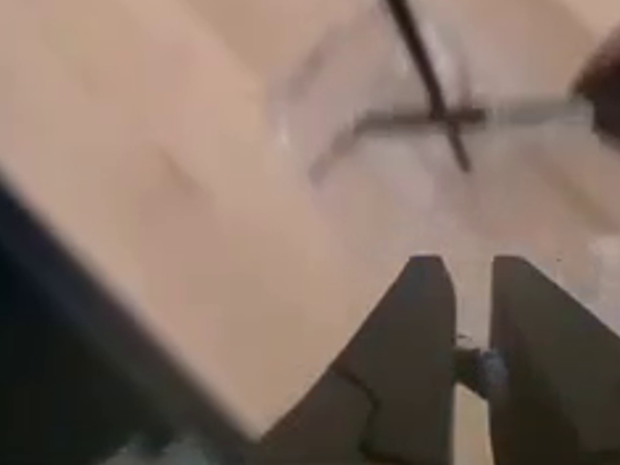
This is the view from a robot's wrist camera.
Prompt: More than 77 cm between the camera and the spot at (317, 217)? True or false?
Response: false

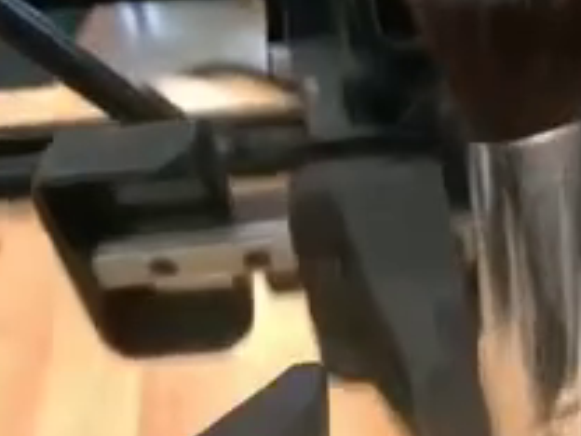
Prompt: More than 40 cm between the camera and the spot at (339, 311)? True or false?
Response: false

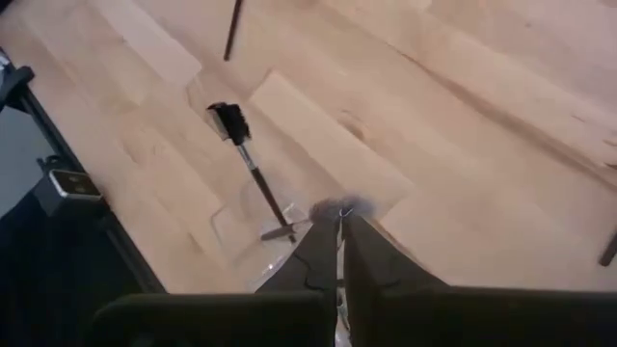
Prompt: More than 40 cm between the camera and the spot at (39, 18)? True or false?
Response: true

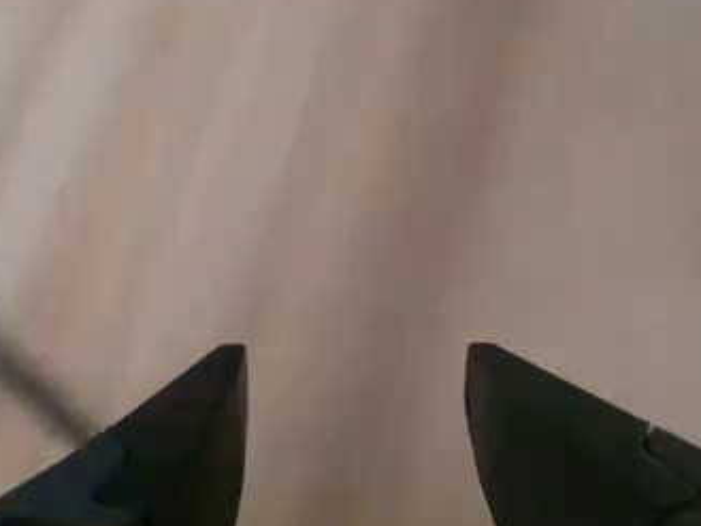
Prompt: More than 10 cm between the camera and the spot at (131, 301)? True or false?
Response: true

